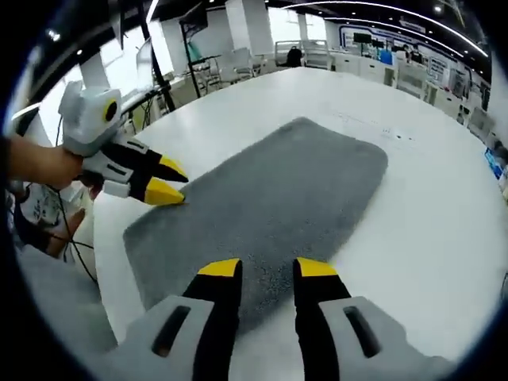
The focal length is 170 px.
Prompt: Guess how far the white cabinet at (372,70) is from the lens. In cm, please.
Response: 154.2 cm.

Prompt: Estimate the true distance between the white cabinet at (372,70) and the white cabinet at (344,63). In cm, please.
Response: 47.1 cm.

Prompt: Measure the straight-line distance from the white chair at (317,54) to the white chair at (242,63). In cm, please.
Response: 145.2 cm.

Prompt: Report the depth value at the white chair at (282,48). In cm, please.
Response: 218.7 cm.

